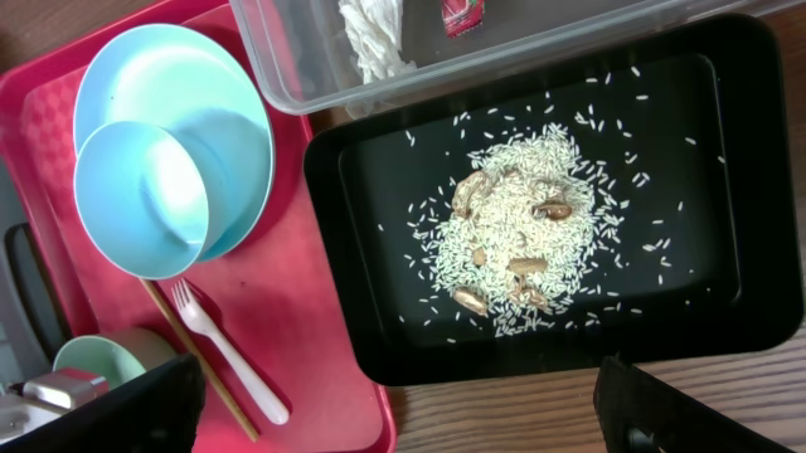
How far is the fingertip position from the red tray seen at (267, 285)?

27.3 centimetres

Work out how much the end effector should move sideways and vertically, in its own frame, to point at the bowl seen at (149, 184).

21.4 centimetres left, then 4.0 centimetres down

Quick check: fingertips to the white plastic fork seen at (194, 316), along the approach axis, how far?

21.7 centimetres

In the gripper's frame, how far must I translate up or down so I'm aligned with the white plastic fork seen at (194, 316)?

14.9 centimetres down

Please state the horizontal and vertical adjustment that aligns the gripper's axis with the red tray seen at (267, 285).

11.2 centimetres left, then 11.7 centimetres down

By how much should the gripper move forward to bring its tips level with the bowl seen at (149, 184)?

25.4 centimetres

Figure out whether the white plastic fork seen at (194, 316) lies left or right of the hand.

left

